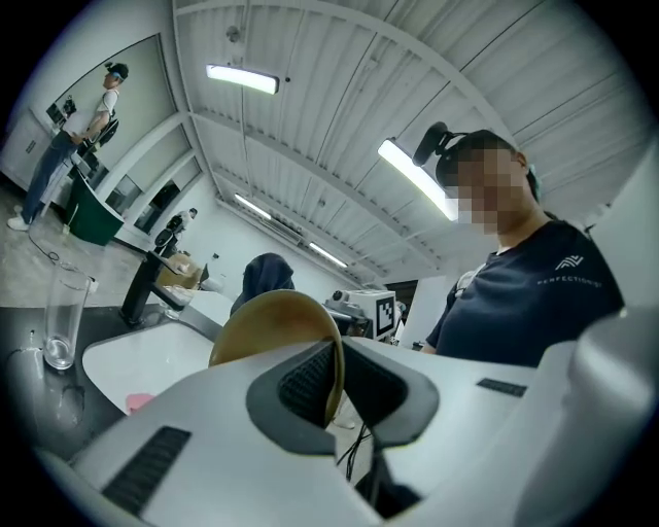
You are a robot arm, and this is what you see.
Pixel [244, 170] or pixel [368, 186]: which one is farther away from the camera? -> pixel [244, 170]
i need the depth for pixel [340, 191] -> 2.27 m
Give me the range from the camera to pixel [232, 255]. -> 4.32 m
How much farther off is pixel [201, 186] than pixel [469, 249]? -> 1.20 m
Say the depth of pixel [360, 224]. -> 3.06 m
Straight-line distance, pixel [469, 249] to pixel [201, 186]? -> 6.34 m
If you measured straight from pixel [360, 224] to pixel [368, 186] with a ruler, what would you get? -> 0.97 m
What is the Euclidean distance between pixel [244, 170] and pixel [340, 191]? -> 2.54 m
